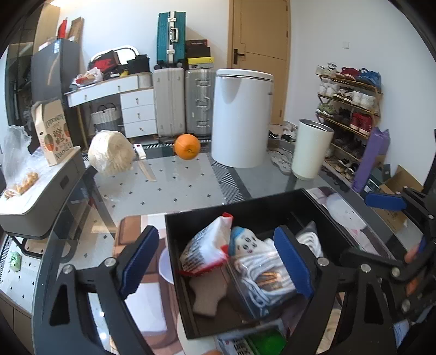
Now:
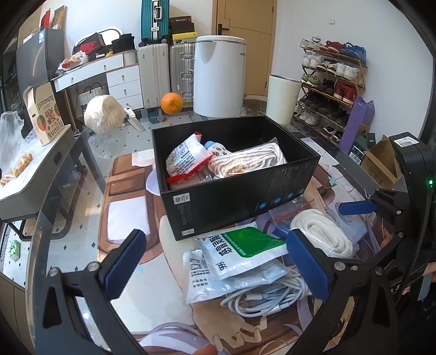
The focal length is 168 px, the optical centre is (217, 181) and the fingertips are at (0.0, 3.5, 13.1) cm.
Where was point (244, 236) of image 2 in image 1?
[270, 347]
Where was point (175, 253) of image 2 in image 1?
[195, 352]
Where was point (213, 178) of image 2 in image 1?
[241, 281]
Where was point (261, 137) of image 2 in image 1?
[292, 210]
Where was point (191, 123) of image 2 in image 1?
[214, 207]
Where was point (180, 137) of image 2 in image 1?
[199, 223]
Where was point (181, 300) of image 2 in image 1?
out of view
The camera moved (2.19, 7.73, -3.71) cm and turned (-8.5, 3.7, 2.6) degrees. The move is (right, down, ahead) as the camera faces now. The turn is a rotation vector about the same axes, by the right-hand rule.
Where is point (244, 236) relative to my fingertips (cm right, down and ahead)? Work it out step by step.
In image 1: (270, 347)
Lens distortion: too large to triangulate
Depth ~ 14.4 cm
Right of the camera ~ 2.4 cm
Down from the camera ~ 4.9 cm
From the fingertips = (right, down, depth) - fingertips = (2.4, 4.9, 14.4) - (0.0, 3.5, 13.1) = (2.4, 1.4, 1.3) cm
Between the fingers? maybe
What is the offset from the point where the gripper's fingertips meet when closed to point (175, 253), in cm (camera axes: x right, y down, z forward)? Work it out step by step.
In image 1: (195, 352)
Lens distortion: too large to triangulate
Depth ~ 15.6 cm
Right of the camera ~ -4.3 cm
Down from the camera ~ 7.3 cm
From the fingertips = (right, down, depth) - fingertips = (-4.3, 7.3, 15.6) - (0.0, 3.5, 13.1) = (-4.3, 3.8, 2.5) cm
Between the fingers? no
